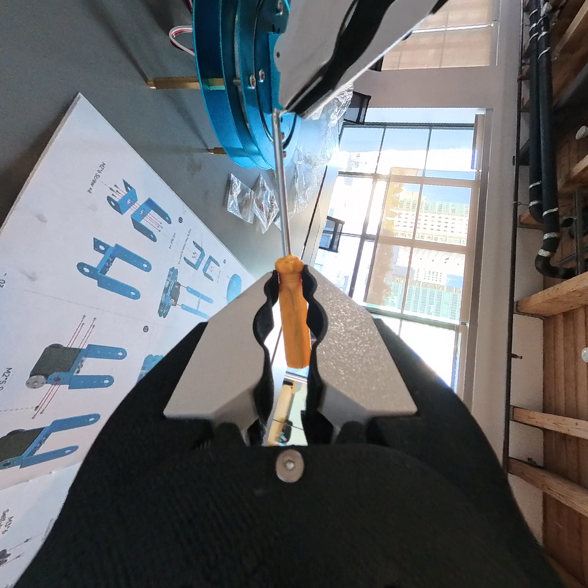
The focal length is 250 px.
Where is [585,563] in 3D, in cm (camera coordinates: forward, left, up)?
(197.8, -233.4, -216.2)

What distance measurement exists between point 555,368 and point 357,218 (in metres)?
3.12

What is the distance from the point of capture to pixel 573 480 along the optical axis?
2220 millimetres

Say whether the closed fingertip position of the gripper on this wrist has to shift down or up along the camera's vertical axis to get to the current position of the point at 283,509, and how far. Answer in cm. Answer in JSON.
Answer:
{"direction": "down", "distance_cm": 5.2}

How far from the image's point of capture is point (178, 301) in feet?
0.73

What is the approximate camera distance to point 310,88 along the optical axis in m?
0.11

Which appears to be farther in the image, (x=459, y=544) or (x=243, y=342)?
(x=243, y=342)

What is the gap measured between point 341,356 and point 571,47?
5523 mm

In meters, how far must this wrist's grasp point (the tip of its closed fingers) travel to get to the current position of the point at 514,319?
3.92

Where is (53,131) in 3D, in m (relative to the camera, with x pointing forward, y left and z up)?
(0.124, 0.121, 0.082)

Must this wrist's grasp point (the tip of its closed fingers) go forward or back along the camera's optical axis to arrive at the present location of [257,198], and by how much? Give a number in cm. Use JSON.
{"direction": "forward", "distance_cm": 18.2}

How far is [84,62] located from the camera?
0.13 m

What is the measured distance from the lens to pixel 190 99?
0.20 meters

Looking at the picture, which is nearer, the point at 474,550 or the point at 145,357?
the point at 474,550

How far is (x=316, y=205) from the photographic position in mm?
689

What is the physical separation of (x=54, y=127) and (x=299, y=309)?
0.510 feet

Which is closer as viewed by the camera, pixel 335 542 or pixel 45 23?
pixel 335 542

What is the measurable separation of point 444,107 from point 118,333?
573.5 cm

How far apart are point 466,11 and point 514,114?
9.309ft

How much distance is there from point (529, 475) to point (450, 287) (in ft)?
7.12

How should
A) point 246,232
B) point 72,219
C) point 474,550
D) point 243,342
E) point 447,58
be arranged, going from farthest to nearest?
1. point 447,58
2. point 246,232
3. point 72,219
4. point 243,342
5. point 474,550

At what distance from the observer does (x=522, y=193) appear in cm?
345.6

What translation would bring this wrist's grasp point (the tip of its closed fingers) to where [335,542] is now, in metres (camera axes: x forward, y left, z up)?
(-0.112, -0.008, -0.054)

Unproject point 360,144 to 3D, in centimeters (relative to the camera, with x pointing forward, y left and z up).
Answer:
(470.3, -126.4, 285.8)

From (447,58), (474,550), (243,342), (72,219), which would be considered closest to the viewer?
(474,550)

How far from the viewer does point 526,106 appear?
12.313ft

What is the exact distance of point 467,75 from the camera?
4.22m
